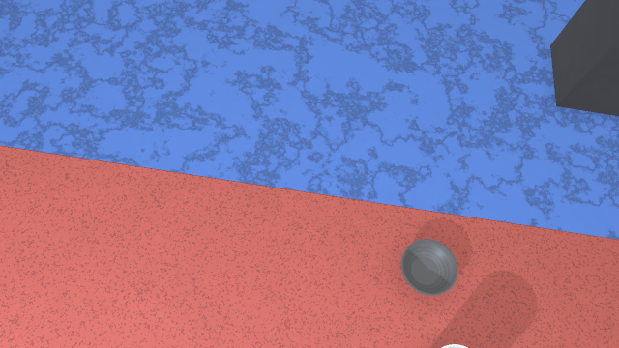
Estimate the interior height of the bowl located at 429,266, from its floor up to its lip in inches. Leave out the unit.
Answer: 0.9
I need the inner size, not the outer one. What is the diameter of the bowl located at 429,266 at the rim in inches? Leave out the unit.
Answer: 3.1
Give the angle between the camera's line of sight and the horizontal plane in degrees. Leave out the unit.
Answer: 64
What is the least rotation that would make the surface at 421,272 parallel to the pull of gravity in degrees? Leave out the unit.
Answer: 90
